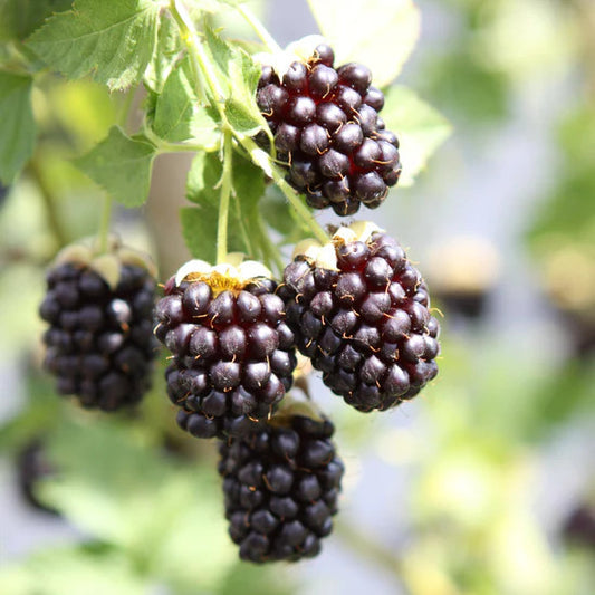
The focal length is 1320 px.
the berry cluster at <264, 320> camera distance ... 208 mm
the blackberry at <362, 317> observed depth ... 209 mm
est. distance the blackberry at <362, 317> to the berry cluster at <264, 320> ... 16 mm
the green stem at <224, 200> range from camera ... 213 mm
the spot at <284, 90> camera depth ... 208 mm
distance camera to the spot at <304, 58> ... 213 mm
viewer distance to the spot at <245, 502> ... 231 mm
